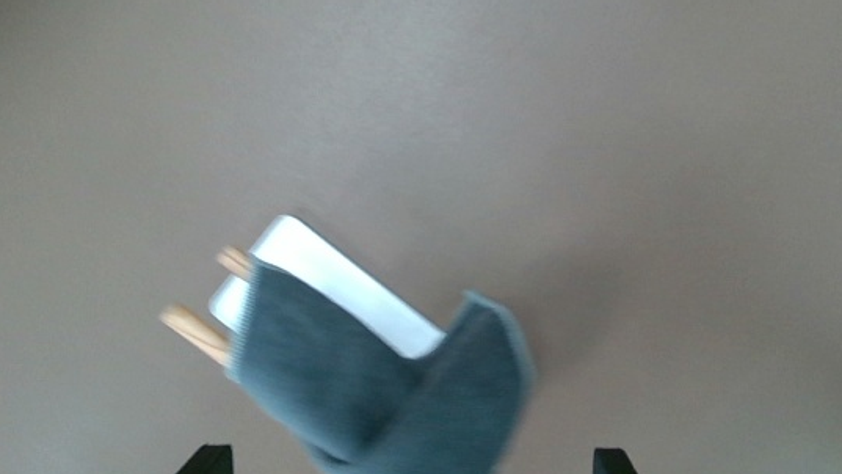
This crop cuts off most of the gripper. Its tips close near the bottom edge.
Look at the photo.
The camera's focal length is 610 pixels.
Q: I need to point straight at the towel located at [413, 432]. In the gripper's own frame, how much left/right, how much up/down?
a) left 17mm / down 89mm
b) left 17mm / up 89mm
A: a
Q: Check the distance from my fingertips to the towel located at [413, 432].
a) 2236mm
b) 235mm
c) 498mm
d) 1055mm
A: b
